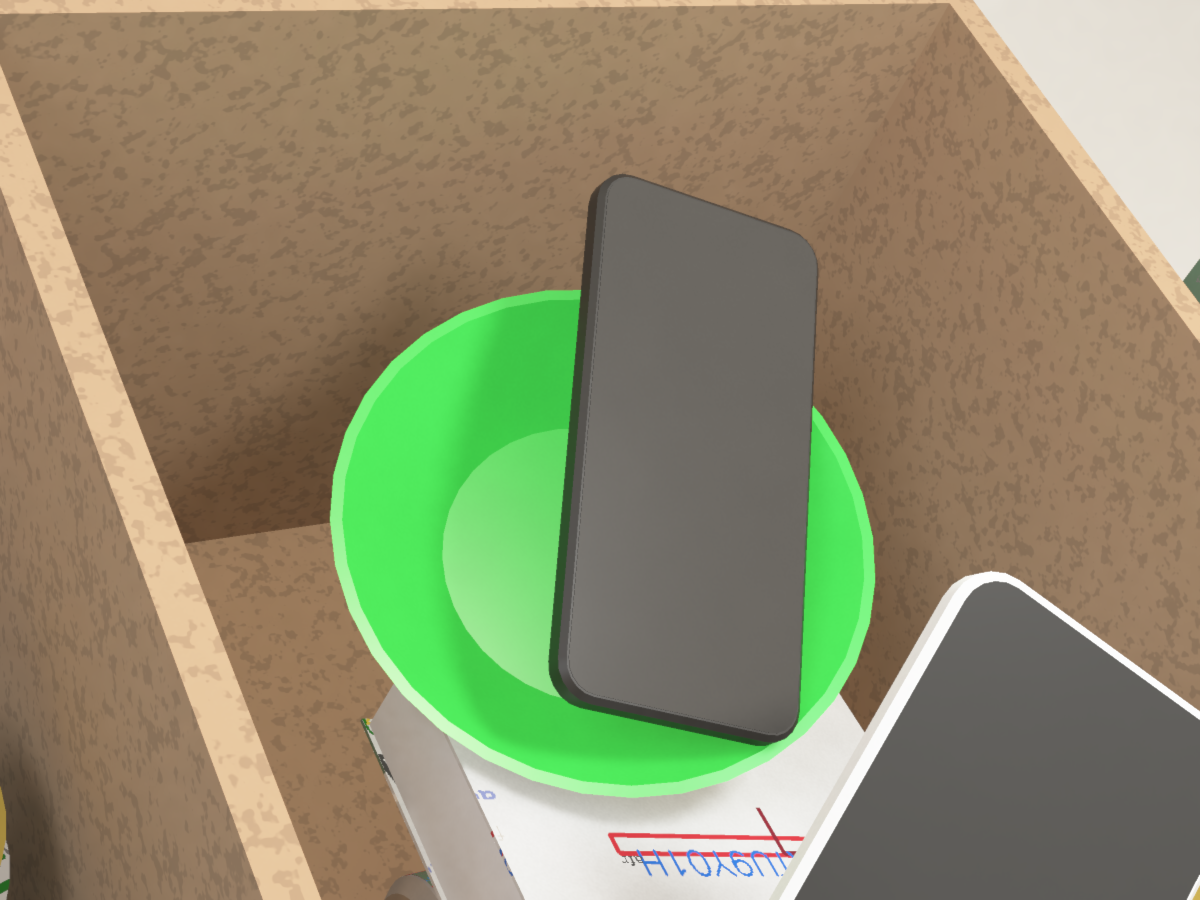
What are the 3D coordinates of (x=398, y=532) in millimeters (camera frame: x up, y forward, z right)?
(-21, 544, -52)

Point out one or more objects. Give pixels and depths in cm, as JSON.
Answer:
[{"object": "phone", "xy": [687, 468], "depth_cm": 52.9}]

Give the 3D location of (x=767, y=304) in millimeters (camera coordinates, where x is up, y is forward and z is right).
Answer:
(38, 557, 44)

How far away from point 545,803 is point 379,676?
0.527ft

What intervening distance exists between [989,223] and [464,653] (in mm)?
202

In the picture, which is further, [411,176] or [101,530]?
[411,176]

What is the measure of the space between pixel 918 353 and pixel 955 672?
23.3 cm

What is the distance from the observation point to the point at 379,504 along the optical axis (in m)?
0.541

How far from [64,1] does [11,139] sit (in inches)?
1.99

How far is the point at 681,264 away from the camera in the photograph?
1.795 ft

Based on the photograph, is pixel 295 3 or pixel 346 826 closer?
pixel 295 3

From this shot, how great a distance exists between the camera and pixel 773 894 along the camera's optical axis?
1.365 ft

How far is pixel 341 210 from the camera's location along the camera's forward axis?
578 mm

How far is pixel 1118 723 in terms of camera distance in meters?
0.436

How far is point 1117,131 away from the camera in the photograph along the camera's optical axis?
102.1 centimetres

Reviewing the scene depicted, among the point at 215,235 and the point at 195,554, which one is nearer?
the point at 215,235

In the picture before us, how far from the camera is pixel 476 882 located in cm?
50.2

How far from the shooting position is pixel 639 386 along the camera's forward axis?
1.737ft
